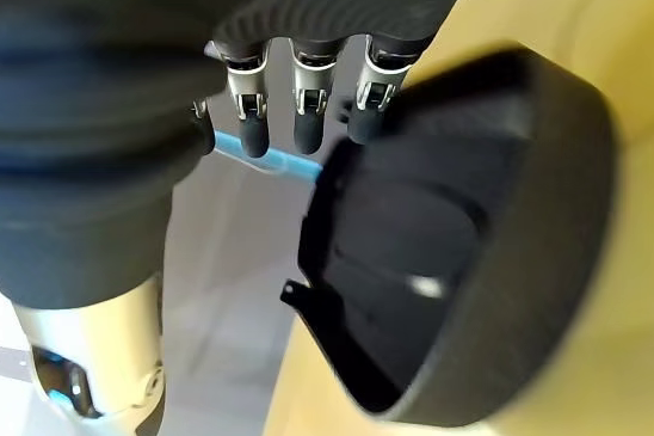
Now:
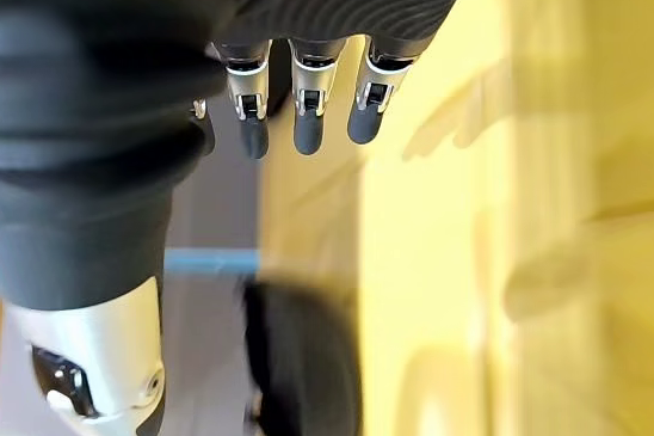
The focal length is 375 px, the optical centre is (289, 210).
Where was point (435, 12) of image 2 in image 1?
on the gripper
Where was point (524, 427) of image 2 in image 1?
out of view
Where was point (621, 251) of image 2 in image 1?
out of view
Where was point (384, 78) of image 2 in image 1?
on the gripper
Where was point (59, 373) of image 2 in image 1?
on the gripper
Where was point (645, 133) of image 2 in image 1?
out of view
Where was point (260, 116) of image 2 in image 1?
on the gripper
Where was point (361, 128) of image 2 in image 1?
on the gripper
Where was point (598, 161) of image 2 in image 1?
out of view
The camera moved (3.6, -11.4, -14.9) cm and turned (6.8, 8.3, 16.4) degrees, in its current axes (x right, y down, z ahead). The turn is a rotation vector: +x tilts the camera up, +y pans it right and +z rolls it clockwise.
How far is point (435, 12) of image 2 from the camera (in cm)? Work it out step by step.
In image 1: it moves with the camera, so can't triangulate
Depth ~ 8.6 cm
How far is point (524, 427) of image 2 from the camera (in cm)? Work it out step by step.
In image 1: out of view, so can't triangulate
Depth ~ 15.9 cm
